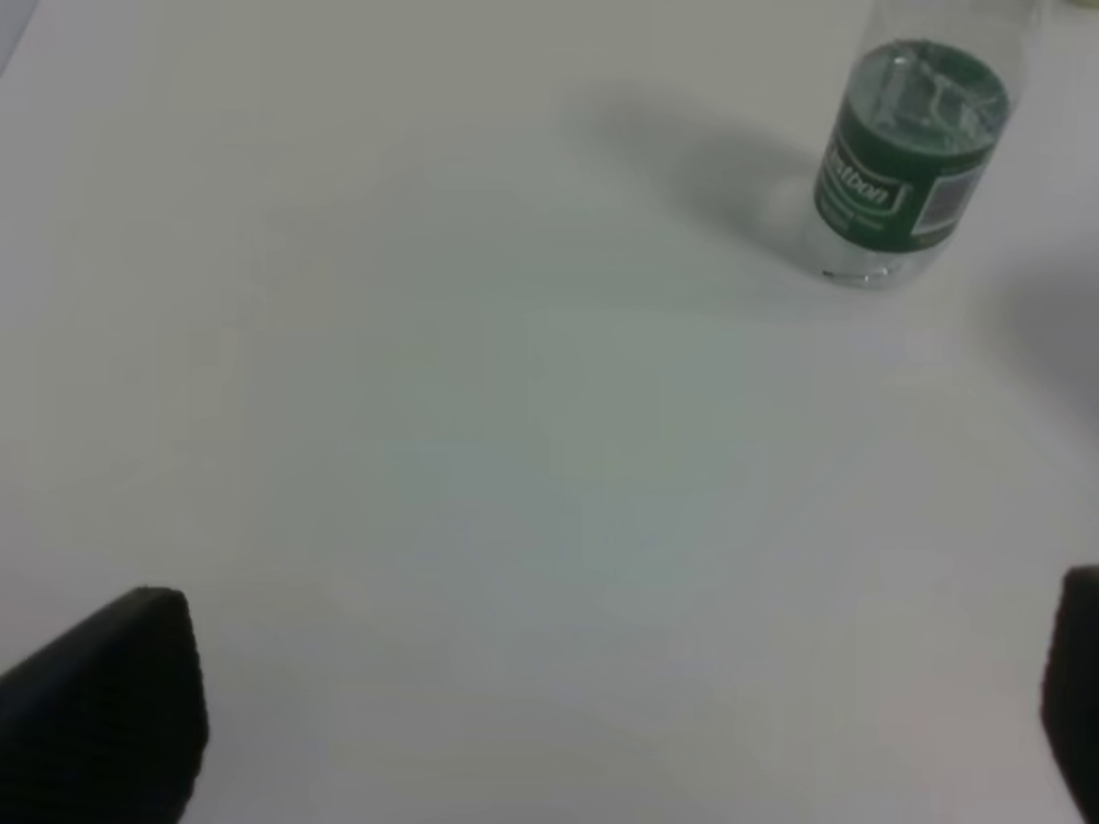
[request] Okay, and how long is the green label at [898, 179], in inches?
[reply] 3.1
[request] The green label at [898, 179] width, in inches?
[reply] 2.1
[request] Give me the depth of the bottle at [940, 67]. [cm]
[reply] 34.0
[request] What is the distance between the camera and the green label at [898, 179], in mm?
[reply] 366
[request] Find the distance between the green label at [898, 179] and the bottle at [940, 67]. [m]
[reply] 0.040
